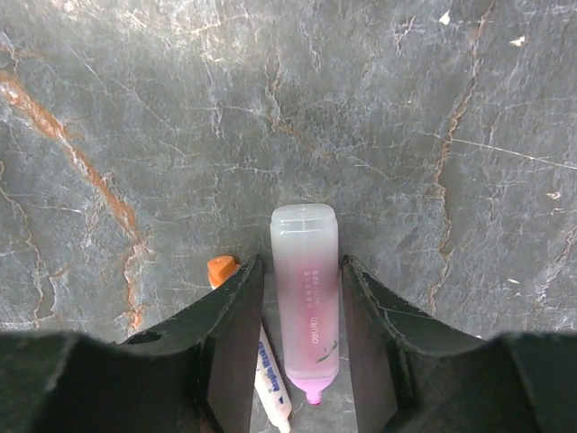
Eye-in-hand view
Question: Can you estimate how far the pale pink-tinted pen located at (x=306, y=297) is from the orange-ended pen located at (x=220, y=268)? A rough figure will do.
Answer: approx. 3 centimeters

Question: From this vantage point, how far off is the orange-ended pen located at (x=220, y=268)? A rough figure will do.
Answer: approx. 15 centimeters

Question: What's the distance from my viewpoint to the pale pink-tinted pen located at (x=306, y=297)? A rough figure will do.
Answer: approx. 14 centimeters

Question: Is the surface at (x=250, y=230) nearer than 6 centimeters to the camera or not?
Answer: no

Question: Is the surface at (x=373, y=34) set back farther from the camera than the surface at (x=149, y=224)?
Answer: no

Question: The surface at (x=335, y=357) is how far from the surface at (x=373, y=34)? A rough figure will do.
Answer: approx. 12 centimeters

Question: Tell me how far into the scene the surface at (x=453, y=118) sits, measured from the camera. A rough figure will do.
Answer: approx. 12 centimeters

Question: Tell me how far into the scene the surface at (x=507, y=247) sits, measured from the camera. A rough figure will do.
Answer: approx. 15 centimeters

